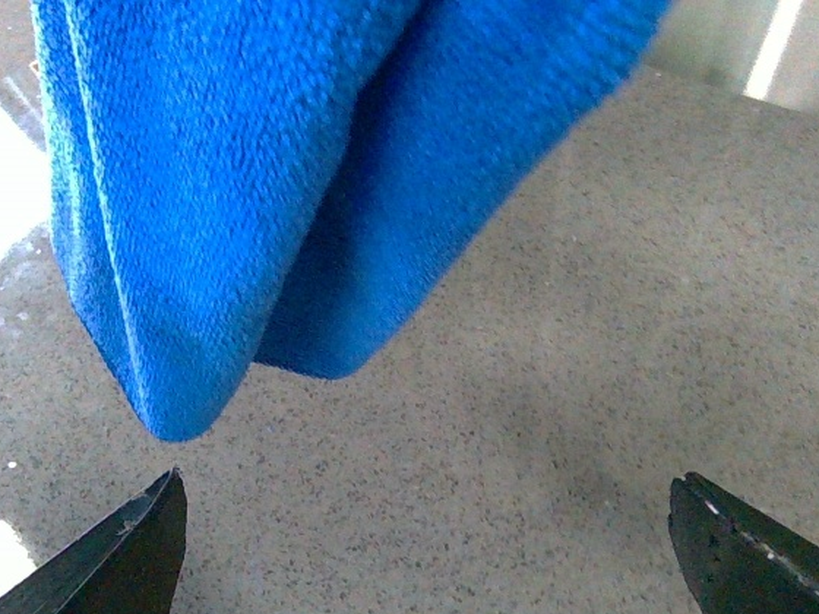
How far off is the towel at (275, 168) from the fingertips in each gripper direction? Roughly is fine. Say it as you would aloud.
Left: two centimetres / up: five centimetres / forward: one centimetre.
